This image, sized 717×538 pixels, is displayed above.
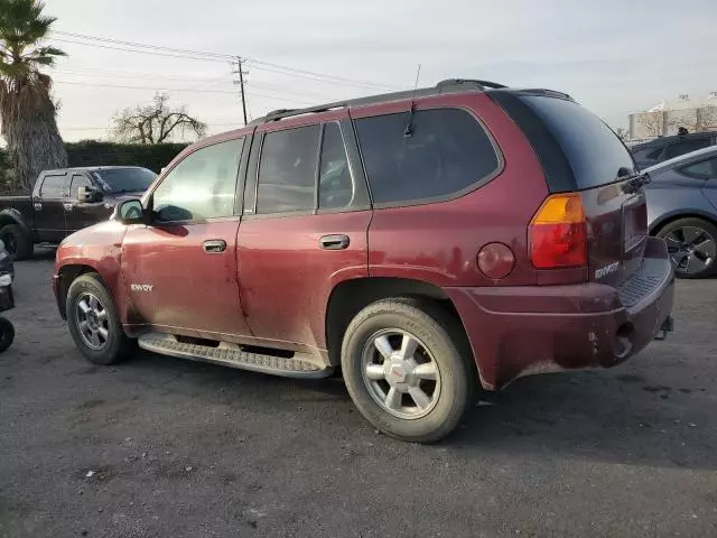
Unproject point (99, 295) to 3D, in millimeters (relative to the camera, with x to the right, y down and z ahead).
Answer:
(-2089, 212, 5164)

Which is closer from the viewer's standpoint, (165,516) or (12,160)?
(165,516)

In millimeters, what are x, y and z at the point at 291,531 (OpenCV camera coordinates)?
(-290, 1143, 2789)

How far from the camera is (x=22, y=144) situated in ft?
67.5

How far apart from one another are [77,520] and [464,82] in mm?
2937

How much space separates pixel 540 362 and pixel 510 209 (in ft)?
2.49

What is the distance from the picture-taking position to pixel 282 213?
3.97 metres

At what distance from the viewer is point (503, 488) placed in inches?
121

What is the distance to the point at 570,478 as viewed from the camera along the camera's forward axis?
3.12 m

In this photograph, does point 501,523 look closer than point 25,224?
Yes

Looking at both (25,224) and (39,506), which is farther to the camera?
(25,224)

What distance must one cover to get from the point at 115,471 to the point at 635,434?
2.83m

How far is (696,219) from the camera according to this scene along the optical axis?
714cm

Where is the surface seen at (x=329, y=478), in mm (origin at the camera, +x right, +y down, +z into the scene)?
(-144, 1055, 3236)

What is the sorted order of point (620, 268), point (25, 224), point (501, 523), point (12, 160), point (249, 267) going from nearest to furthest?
point (501, 523) → point (620, 268) → point (249, 267) → point (25, 224) → point (12, 160)

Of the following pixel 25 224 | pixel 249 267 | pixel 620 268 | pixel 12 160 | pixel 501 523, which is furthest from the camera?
pixel 12 160

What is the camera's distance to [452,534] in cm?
271

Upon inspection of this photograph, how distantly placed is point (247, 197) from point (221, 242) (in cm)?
34

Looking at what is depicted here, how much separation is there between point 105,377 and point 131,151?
2714 cm

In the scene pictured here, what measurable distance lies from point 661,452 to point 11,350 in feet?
18.2

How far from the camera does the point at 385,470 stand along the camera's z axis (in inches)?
129

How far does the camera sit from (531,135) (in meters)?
3.17

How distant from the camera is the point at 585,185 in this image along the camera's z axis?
3146 mm
